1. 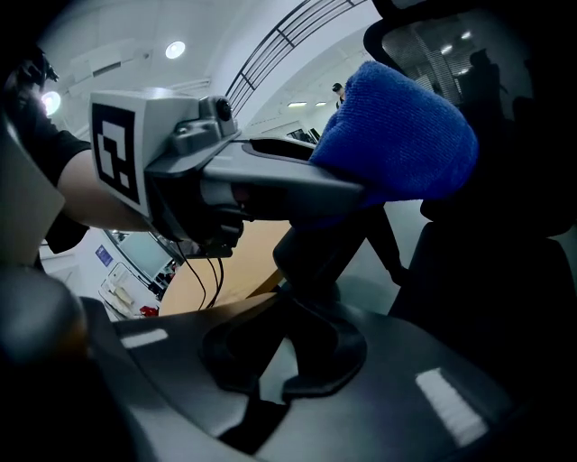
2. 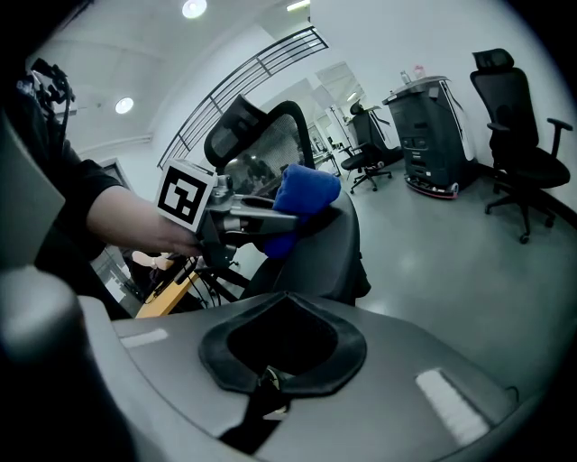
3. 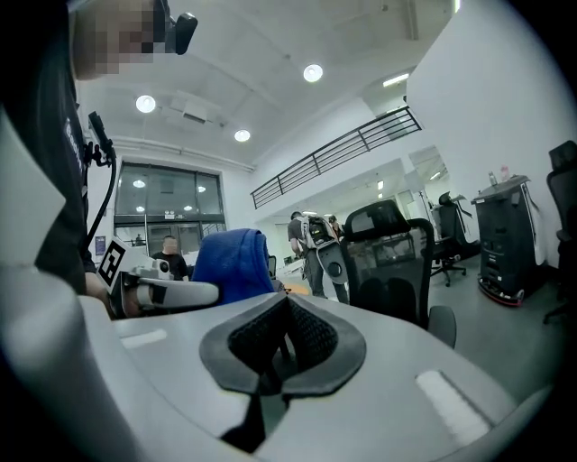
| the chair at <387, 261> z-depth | 0.59 metres |
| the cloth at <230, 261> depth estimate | 0.13 metres |
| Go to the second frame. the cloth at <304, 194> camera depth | 0.18 metres |
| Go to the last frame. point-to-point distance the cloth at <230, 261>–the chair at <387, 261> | 0.73 metres |
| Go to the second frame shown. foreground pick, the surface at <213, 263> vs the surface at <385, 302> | the surface at <213, 263> |
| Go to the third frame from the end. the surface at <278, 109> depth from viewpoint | 3.58 metres |
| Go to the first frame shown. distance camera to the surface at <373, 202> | 0.11 metres |
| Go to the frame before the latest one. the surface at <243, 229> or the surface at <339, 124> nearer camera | the surface at <243, 229> |
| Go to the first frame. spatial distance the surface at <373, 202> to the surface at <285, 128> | 7.04 metres |
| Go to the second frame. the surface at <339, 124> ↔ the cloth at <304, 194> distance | 2.80 metres |
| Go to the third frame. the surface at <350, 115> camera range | 3.19 metres |
